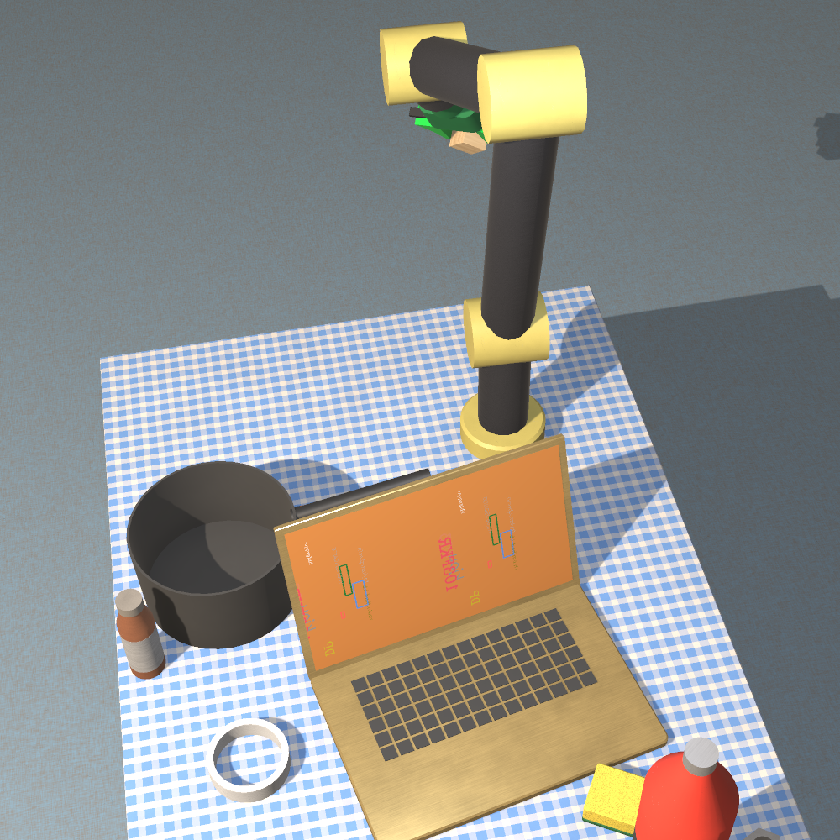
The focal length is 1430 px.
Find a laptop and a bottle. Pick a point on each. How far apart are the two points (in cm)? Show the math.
Laptop: pixel (460, 643), depth ≈ 168.5 cm
Bottle: pixel (139, 635), depth ≈ 161.0 cm
Offset across the image ≈ 36.5 cm
Depth offset = 168.5 - 161.0 = 7.5 cm
Straight-line distance = √(offset across the image² + depth offset²) = √(36.5² + 7.5²) = 37.3 cm
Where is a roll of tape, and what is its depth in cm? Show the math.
Pixel: (237, 732)
Edge pixels: (238, 719), (258, 799)
Apparent size = √((258 - 238)² + (799 - 719)²) = 82 px
Actual size ≈ 9.5 cm
Depth = focal length · actual size / apparent size = 1430 · 9.5 / 82 = 165.7 cm
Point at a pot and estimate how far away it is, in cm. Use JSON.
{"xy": [220, 550], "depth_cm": 179.5}
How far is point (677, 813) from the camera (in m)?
1.280
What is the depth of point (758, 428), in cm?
279.1
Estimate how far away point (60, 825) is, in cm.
226.6
